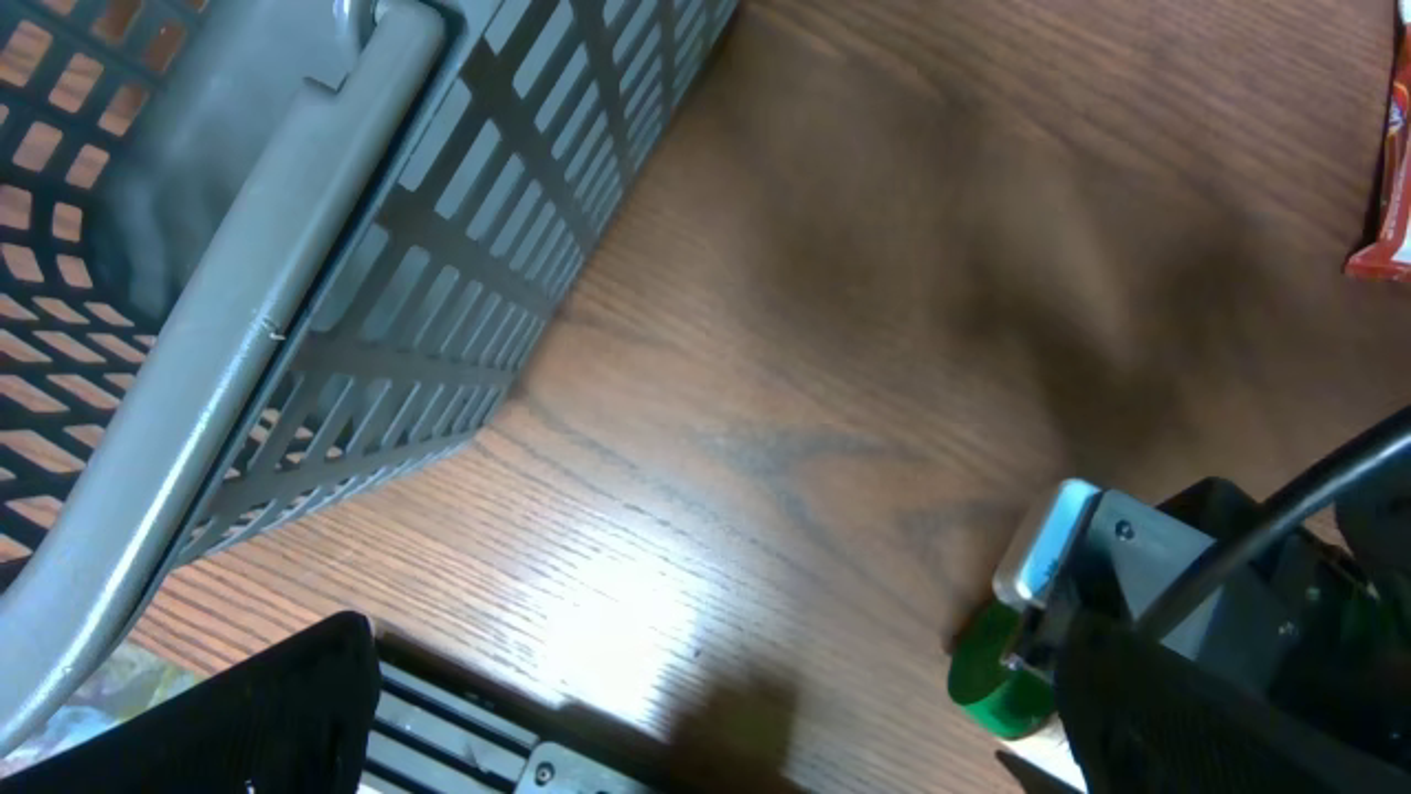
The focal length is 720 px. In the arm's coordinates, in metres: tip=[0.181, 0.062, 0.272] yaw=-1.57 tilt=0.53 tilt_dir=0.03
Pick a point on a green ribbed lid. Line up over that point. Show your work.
Green ribbed lid: pixel (1002, 695)
Spot straight below the gripper: (717, 502)
Gap right in the picture ≈ 0.124 m
Gap up in the picture ≈ -0.076 m
Picture right, in the arm's axes = (cos(yaw), sin(yaw)) = (cos(-1.57), sin(-1.57)) = (0.001, -1.000)
Picture up, in the arm's axes = (-sin(yaw), cos(yaw)) = (1.000, 0.001)
Move = gap right × picture right + gap up × picture up = 0.124 × (0.001, -1.000) + (-0.076) × (1.000, 0.001) = (-0.076, -0.124) m
New position = tip + move = (0.181, 0.062) + (-0.076, -0.124) = (0.105, -0.062) m
Distance to move = √((-0.076)² + (-0.124)²) = 0.145 m
Already lined up (within 0.02 m)? 0.145 ≥ 0.02, so no
